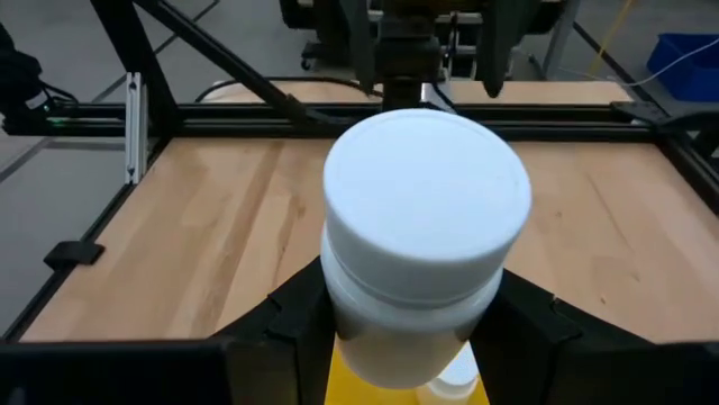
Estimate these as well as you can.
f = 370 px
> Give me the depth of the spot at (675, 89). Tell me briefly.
The camera sees the spot at (675, 89) at a depth of 2.142 meters.
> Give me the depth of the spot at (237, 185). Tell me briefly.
The camera sees the spot at (237, 185) at a depth of 0.483 meters.
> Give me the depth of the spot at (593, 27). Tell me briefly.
The camera sees the spot at (593, 27) at a depth of 2.878 meters.
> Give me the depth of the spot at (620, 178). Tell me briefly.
The camera sees the spot at (620, 178) at a depth of 0.461 meters.
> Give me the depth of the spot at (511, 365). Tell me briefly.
The camera sees the spot at (511, 365) at a depth of 0.073 meters.
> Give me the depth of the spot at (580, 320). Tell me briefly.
The camera sees the spot at (580, 320) at a depth of 0.064 meters.
